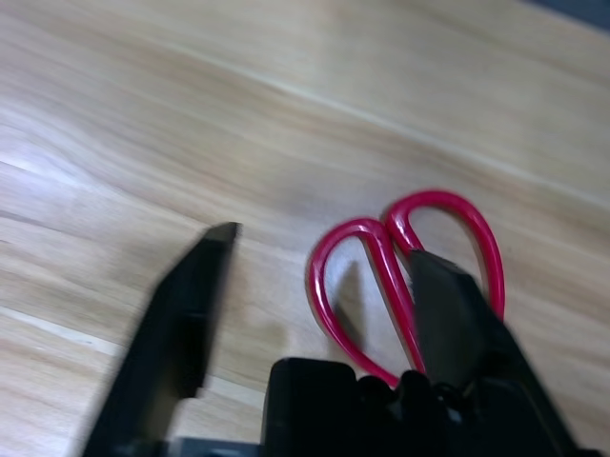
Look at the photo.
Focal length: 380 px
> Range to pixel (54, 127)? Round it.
About 18 cm from the camera.
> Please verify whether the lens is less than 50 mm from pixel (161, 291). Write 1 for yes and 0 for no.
0
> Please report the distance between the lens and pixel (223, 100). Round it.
Estimated at 18 cm.
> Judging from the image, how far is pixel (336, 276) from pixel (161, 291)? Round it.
They're about 10 cm apart.
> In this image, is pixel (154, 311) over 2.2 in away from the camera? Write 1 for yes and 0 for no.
1
